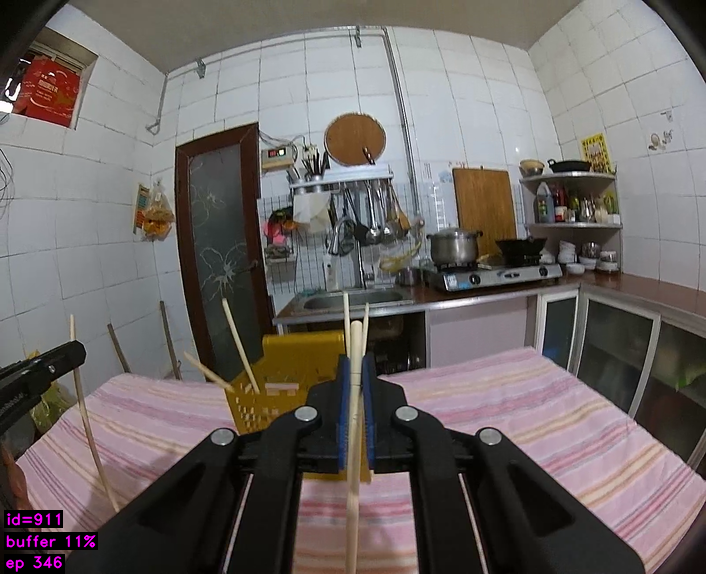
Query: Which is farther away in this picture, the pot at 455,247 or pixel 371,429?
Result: The pot at 455,247
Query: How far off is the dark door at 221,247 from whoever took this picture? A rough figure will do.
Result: 1.6 m
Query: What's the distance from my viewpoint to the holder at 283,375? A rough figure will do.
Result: 0.3 m
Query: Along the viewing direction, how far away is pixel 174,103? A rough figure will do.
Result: 1.4 m
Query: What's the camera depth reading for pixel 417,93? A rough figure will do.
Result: 1.4 m
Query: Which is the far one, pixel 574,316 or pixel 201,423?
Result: Pixel 574,316
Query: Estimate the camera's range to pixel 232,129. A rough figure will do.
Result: 1.4 m
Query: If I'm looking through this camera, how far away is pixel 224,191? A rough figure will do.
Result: 1.5 m
